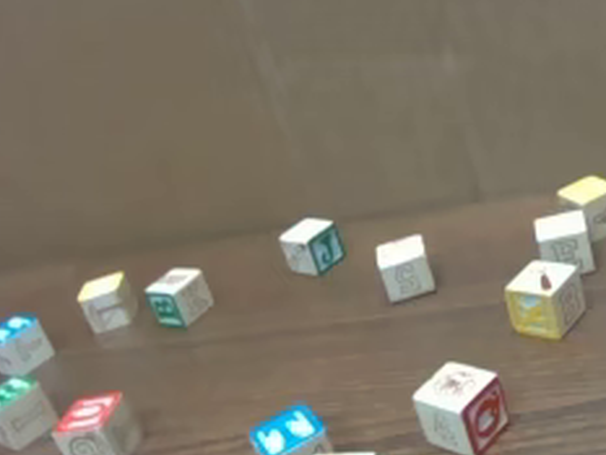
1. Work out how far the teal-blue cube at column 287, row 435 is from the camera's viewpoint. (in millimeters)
About 396 millimeters
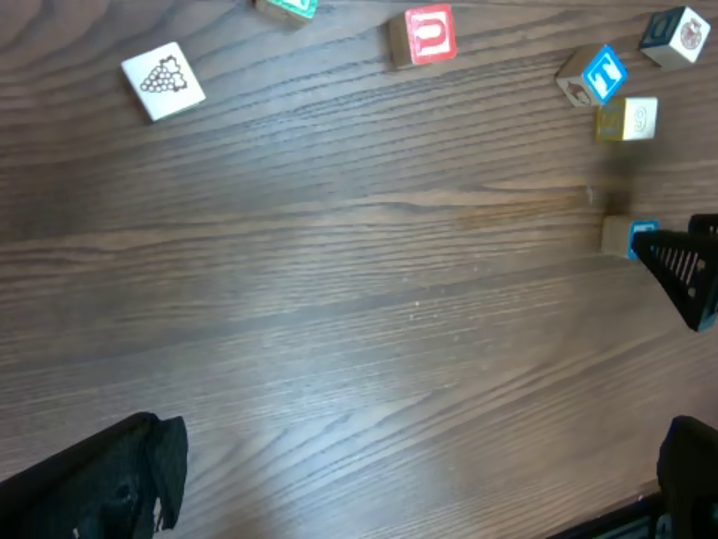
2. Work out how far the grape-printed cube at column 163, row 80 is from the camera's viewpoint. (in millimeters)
About 259 millimeters
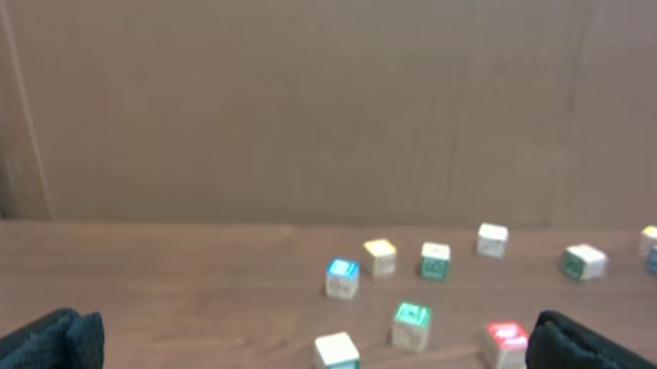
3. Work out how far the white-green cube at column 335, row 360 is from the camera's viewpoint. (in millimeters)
About 362 millimeters
